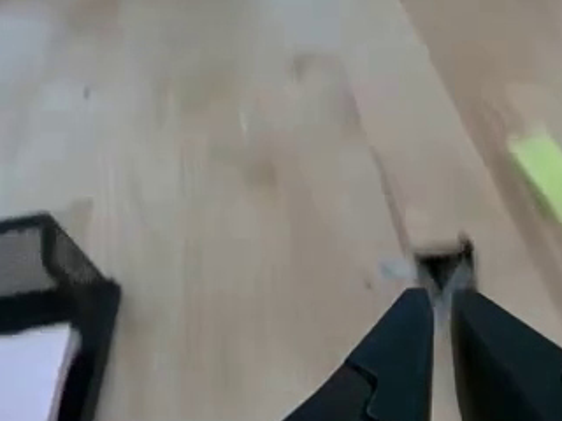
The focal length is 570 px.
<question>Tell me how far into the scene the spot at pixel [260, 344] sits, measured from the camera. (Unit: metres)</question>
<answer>Estimated at 0.220 metres.</answer>
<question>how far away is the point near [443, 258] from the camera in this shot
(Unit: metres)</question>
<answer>It's about 0.188 metres away.</answer>
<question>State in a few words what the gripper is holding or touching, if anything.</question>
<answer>Possibly a small black and grey item at its fingertips</answer>
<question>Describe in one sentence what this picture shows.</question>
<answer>A blurry view of a pale wooden surface with dark gripper fingers at the bottom near a small black and grey item, a black container-like object at the left edge, and a yellow-green item at the right edge.</answer>
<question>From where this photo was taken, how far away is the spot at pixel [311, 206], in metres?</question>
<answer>The depth is 0.256 metres.</answer>
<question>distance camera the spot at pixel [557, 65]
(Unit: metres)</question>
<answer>0.272 metres.</answer>
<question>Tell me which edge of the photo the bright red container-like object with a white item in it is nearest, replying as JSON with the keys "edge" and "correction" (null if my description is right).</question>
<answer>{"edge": "left", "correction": "The container-like object is black, not bright red."}</answer>
